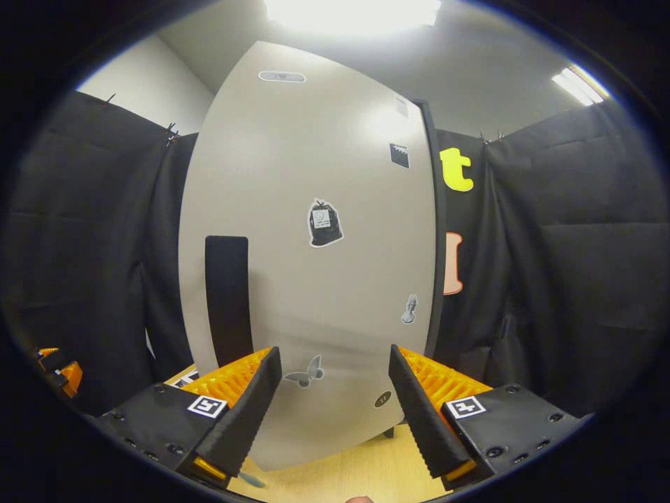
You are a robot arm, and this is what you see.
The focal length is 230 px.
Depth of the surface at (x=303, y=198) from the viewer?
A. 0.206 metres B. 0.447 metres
A.
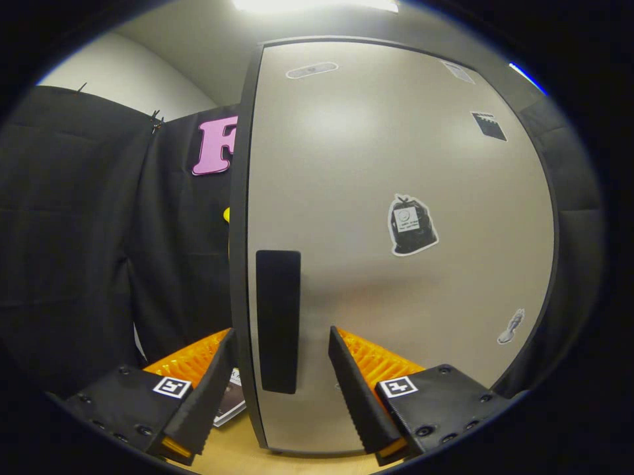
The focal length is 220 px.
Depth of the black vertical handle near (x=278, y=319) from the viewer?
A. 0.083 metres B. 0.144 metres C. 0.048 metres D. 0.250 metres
B.
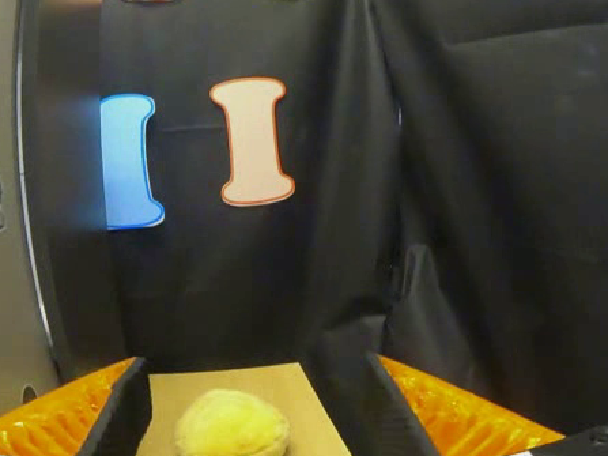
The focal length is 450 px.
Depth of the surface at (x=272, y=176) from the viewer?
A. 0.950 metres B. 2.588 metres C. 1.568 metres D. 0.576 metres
A.
